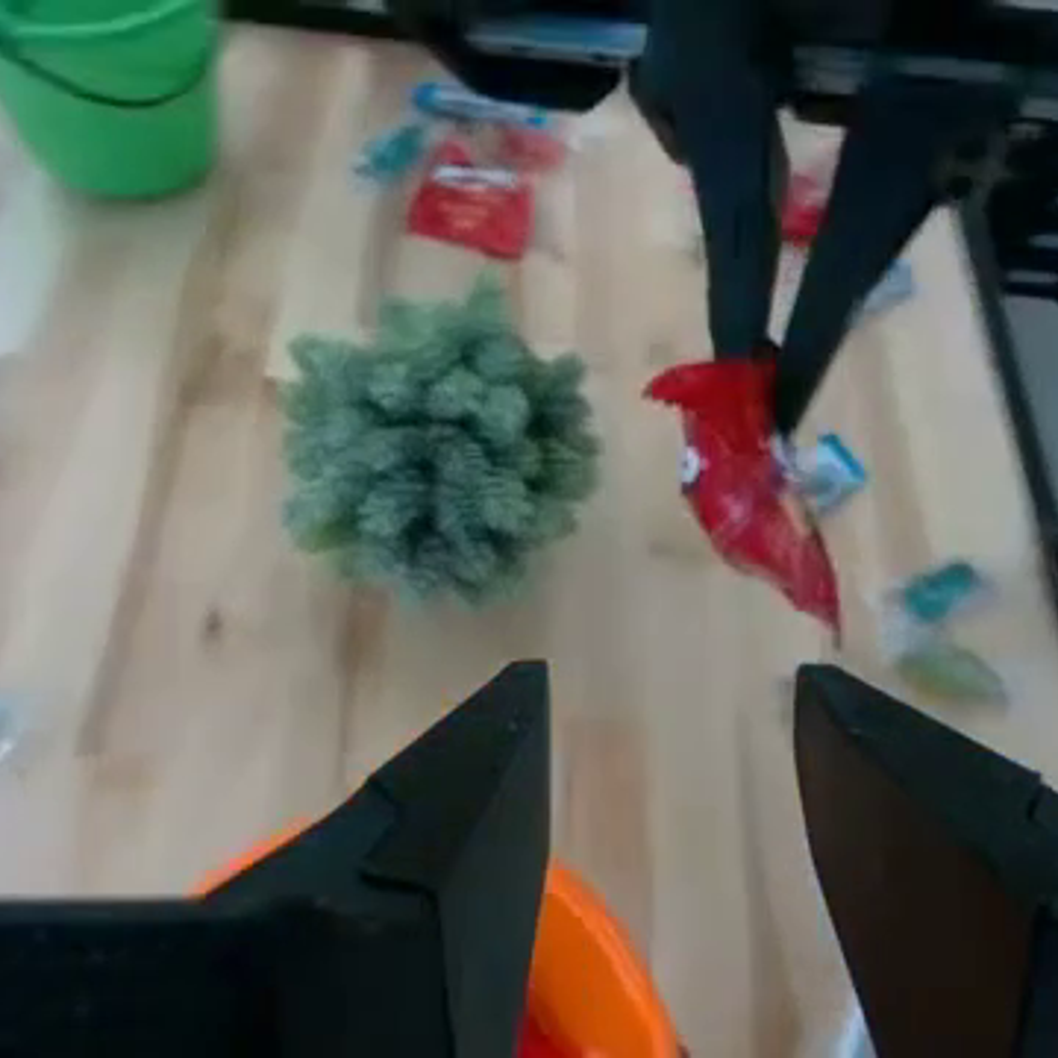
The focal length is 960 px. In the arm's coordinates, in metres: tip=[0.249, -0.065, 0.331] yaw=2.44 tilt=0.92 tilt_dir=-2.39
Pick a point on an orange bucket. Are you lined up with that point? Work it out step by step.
Orange bucket: at (598, 1012)
Going straight down, the gripper lands at: (497, 1011)
Offset right in the picture ≈ 0.027 m
Offset up in the picture ≈ -0.009 m
Picture right, in the arm's axes = (cos(yaw), sin(yaw)) = (cos(2.44), sin(2.44)) = (-0.764, 0.645)
Picture up, in the arm's axes = (-sin(yaw), cos(yaw)) = (-0.645, -0.764)
Move = offset right * picture right + offset up * picture up = 0.027 * (-0.764, 0.645) + (-0.009) * (-0.645, -0.764) = (-0.015, 0.024) m
Goal = tip + move = (0.249, -0.065) + (-0.015, 0.024) = (0.234, -0.041) m
Length of the move = sqrt((-0.015)^2 + 0.024^2) = 0.028 m
Lined up (within 0.02 m)? 0.028 >= 0.02, so no
